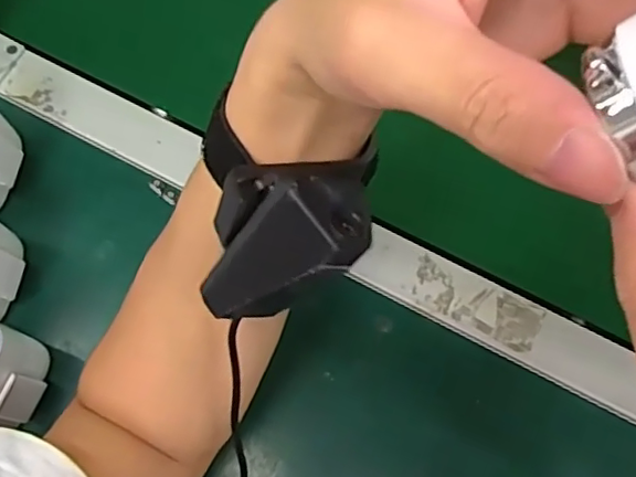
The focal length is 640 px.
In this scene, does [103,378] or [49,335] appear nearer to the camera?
[103,378]

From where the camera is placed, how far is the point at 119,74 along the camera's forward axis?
701 mm

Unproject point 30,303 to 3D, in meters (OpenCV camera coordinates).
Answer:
(-0.191, 0.043, 0.412)

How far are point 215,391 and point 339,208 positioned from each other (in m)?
0.147

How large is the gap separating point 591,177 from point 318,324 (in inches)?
11.62

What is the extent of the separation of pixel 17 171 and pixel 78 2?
0.277m

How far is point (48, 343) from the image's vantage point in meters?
0.414

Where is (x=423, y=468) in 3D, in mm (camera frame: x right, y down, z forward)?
(66, 144, 392)

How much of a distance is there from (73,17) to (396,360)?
47.4cm

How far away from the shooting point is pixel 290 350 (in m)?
0.407

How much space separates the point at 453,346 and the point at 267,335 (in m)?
0.166

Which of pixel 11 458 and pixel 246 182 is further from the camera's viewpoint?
pixel 11 458

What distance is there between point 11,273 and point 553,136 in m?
0.365

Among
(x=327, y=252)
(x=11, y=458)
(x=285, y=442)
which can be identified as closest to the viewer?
(x=327, y=252)

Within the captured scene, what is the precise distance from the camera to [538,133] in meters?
0.133

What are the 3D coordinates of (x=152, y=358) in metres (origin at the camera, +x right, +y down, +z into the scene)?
(-0.077, 0.056, 0.292)

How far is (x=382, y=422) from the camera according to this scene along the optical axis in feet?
1.323

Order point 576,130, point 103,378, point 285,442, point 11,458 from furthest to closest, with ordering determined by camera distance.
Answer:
point 285,442 > point 103,378 > point 11,458 > point 576,130

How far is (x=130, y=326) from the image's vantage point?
0.295m

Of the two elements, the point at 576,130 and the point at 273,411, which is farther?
the point at 273,411

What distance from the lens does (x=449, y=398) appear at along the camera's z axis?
407 millimetres

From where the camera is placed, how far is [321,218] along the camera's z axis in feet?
0.629

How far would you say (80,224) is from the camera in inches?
16.96
